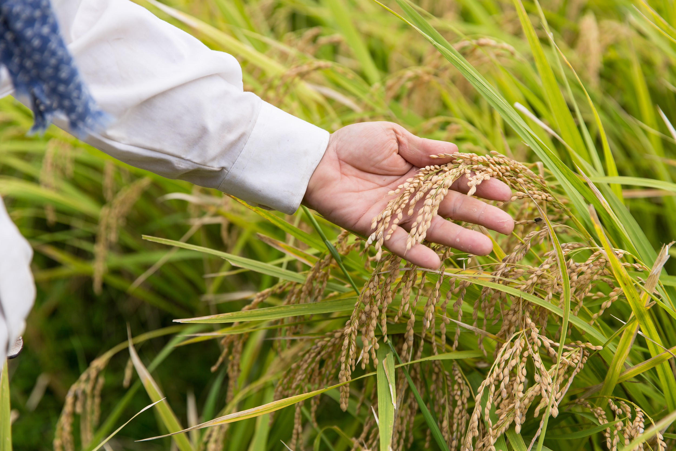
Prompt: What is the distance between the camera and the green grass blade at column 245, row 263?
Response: 53.6 centimetres.

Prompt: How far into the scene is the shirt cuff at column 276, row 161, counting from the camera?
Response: The shirt cuff at column 276, row 161 sits about 50.2 centimetres away.

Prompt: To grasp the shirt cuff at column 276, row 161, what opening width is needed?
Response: 8.5 centimetres

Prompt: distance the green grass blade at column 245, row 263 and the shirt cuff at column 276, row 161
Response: Roughly 10.2 centimetres.

